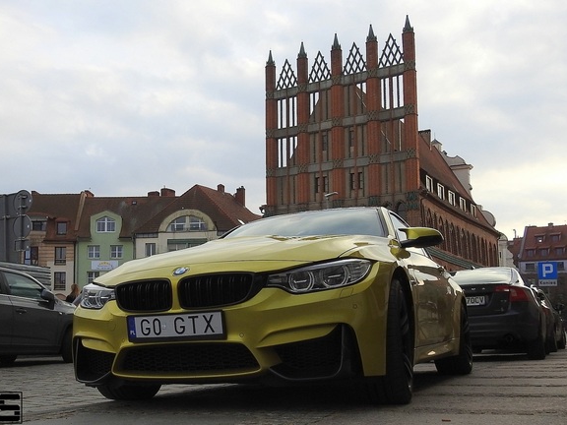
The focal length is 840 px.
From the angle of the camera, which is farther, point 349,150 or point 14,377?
point 349,150

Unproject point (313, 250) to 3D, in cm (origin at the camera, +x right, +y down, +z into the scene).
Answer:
(17, 22, 480)

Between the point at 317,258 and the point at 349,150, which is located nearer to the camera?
the point at 317,258

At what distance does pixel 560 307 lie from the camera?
17712 mm

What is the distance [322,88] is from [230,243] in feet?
208

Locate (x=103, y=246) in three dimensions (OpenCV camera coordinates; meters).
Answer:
(-15.76, 2.98, 74.28)

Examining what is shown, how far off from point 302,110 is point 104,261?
22.1 metres

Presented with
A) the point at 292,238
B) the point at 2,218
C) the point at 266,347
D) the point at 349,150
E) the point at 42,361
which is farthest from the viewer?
the point at 349,150

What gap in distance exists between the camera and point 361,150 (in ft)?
215

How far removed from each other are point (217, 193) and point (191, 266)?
74.0m

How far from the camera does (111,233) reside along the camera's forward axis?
74.5m

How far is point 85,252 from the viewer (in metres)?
74.2

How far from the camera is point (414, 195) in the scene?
6382cm

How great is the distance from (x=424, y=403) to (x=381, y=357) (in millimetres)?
597

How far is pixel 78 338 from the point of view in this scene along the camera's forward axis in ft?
16.9

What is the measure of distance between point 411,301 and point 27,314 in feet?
27.6

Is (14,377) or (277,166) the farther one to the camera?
(277,166)

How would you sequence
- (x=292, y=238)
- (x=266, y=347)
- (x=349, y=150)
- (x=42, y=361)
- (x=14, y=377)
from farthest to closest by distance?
(x=349, y=150)
(x=42, y=361)
(x=14, y=377)
(x=292, y=238)
(x=266, y=347)

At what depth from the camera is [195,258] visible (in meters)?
4.99

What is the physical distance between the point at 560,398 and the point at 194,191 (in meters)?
70.0

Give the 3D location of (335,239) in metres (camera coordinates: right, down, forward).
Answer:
(0.31, 0.16, 5.08)

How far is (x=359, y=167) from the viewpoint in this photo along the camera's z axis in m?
65.4

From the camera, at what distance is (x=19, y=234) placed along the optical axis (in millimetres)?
17254
